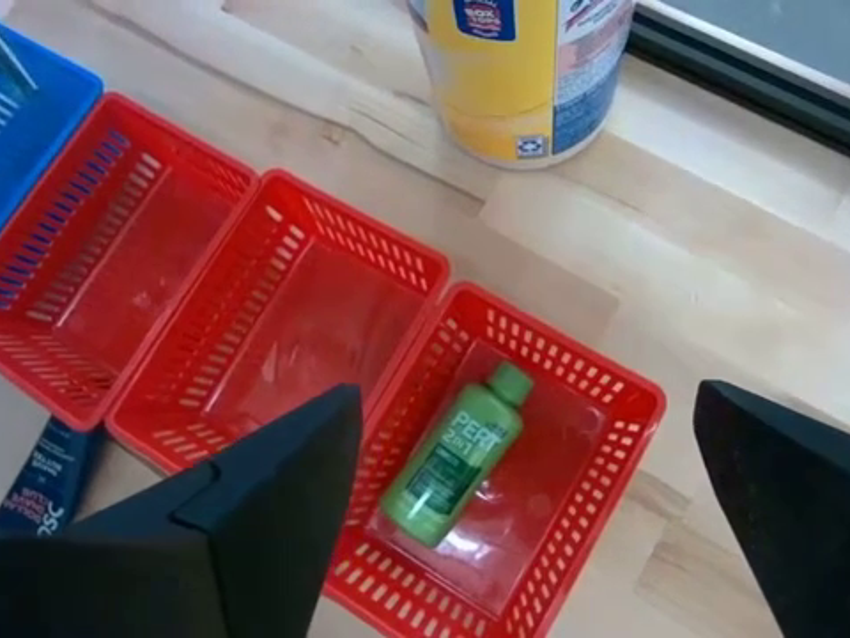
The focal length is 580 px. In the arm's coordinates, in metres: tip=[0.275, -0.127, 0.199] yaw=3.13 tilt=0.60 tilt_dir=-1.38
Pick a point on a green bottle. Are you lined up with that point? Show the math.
Green bottle: at (455, 456)
Spot straight below the gripper: (560, 441)
Error right in the picture ≈ -0.052 m
Error up in the picture ≈ -0.009 m
Picture right, in the arm's axes = (cos(yaw), sin(yaw)) = (cos(3.13), sin(3.13)) = (-1.000, 0.012)
Picture up, in the arm's axes = (-sin(yaw), cos(yaw)) = (-0.012, -1.000)
Move = error right × picture right + error up × picture up = -0.052 × (-1.000, 0.012) + (-0.009) × (-0.012, -1.000) = (0.052, 0.008) m
New position = tip + move = (0.275, -0.127) + (0.052, 0.008) = (0.327, -0.119) m
Length of the move = √(0.052² + 0.008²) = 0.053 m
Lined up (within 0.02 m)? 0.053 ≥ 0.02, so no
